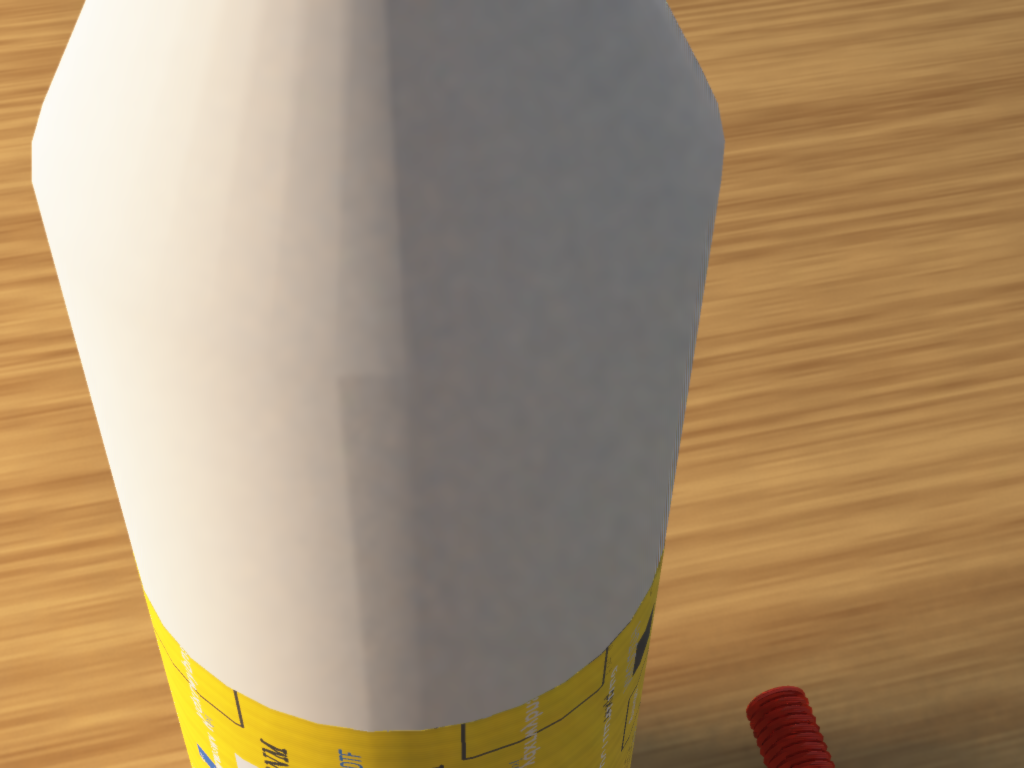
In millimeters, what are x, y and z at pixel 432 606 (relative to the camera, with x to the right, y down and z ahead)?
(-10, 29, 205)

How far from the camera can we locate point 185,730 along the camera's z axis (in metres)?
0.27

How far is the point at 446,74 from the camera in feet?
0.53

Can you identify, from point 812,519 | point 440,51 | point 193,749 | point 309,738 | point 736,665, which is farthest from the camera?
point 812,519

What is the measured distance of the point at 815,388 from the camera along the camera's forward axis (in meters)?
0.48

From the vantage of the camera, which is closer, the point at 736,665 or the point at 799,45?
the point at 736,665

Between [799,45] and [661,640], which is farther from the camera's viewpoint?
[799,45]

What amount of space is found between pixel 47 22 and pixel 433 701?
0.46m

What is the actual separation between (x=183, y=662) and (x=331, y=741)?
28mm

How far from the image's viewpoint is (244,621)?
215 mm

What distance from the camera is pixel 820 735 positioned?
378 millimetres

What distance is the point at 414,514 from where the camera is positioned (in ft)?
0.62

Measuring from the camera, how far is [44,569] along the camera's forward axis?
1.421 feet

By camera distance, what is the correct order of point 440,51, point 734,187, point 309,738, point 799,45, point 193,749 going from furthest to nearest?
point 799,45
point 734,187
point 193,749
point 309,738
point 440,51

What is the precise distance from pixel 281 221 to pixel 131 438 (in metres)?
0.05

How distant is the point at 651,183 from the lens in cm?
17.9

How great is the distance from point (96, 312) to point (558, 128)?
59 millimetres

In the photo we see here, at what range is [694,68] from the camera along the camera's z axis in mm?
195

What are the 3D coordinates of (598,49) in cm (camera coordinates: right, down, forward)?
(0.9, -3.7, 17.1)

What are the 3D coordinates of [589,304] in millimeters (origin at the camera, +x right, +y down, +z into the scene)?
(9, -9, 176)

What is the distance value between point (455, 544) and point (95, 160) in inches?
2.51

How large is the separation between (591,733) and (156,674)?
7.50 inches
